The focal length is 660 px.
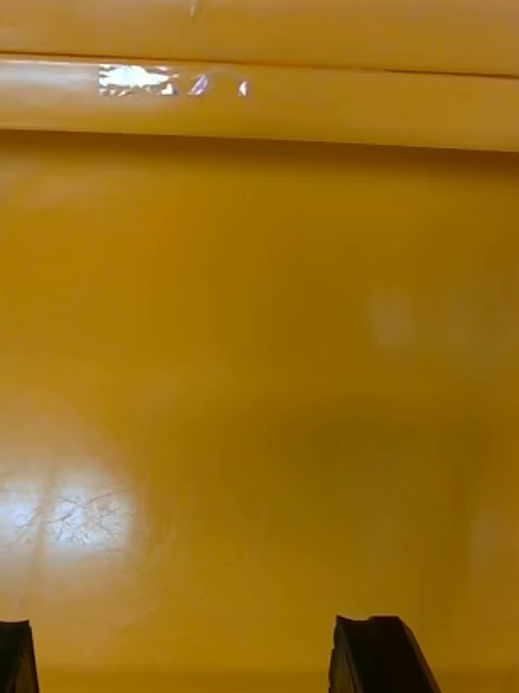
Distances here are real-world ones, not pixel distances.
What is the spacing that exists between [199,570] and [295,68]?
199 millimetres

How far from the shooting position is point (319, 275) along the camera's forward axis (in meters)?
0.22

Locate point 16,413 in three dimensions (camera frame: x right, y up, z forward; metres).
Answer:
(-0.087, -0.024, 0.230)

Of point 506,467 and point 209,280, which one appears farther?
point 506,467

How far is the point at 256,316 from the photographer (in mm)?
226

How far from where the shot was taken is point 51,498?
24.5cm

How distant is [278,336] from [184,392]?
0.127ft

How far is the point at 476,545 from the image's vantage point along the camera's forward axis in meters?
0.28

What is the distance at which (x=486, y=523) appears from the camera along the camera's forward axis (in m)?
0.27

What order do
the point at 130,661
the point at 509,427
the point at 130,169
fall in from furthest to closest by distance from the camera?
the point at 130,661
the point at 509,427
the point at 130,169

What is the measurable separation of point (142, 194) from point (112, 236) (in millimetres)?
17

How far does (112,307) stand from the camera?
21.9 cm

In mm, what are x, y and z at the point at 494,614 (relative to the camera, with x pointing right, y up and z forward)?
(99, -113, 294)

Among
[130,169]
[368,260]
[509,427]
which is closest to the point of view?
[130,169]

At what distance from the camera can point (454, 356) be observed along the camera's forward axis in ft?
0.80

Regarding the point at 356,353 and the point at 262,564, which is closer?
the point at 356,353

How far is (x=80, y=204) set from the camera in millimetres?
203

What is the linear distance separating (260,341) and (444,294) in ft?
0.21

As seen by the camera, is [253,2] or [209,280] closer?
[253,2]

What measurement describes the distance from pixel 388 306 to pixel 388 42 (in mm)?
107

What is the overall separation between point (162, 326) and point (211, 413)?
3.8 cm

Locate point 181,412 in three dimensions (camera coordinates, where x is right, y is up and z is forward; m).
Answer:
(-0.028, -0.023, 0.237)

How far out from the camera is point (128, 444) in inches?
9.45
